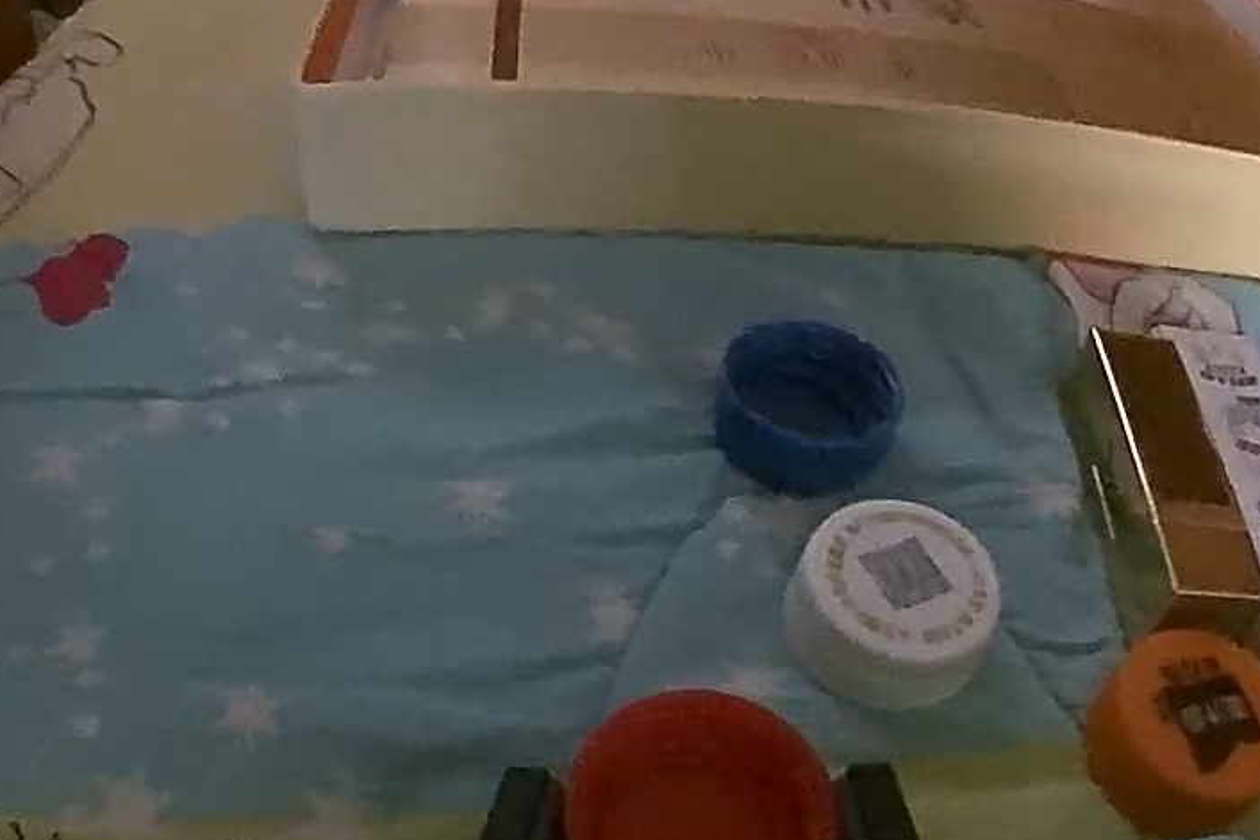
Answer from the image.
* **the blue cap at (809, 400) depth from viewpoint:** 177 mm.
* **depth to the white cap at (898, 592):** 148 mm.
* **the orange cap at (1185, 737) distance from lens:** 137 mm.
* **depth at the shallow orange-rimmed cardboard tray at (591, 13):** 263 mm.
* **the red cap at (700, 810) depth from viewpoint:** 116 mm.
